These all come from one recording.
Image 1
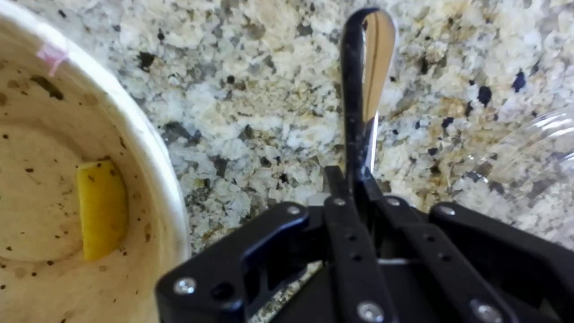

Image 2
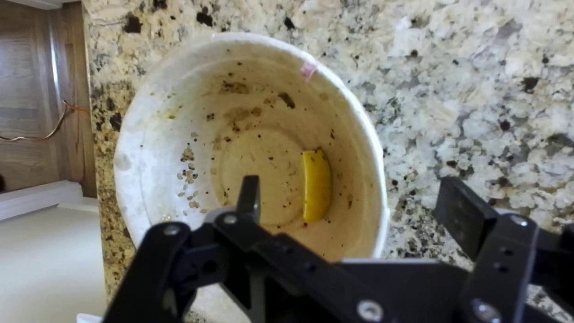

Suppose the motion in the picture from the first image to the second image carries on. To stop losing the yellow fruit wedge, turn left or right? right
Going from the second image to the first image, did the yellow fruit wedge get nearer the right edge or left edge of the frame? left edge
